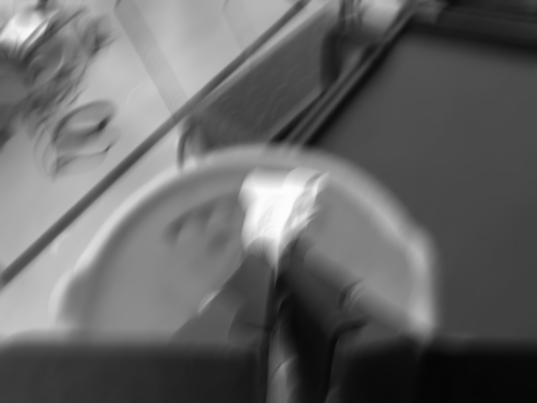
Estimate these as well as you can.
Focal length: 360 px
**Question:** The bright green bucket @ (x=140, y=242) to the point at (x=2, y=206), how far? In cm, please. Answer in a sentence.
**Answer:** They're about 186.9 cm apart.

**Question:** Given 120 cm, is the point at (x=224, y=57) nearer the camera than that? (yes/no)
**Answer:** no

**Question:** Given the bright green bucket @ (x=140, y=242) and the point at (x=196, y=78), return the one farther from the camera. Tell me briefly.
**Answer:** The point at (x=196, y=78), by depth.

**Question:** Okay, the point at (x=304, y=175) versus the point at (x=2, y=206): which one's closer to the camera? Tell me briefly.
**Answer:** The point at (x=304, y=175).

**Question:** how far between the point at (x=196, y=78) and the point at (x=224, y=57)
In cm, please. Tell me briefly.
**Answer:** Roughly 22.0 cm in a straight line.

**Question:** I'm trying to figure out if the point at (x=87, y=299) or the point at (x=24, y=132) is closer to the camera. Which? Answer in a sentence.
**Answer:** The point at (x=87, y=299) is nearer the lens.

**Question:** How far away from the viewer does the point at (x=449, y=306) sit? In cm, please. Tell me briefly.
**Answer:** Roughly 27.0 cm from the viewpoint.

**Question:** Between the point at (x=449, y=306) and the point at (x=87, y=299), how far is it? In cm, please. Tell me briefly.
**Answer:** approx 24.2 cm

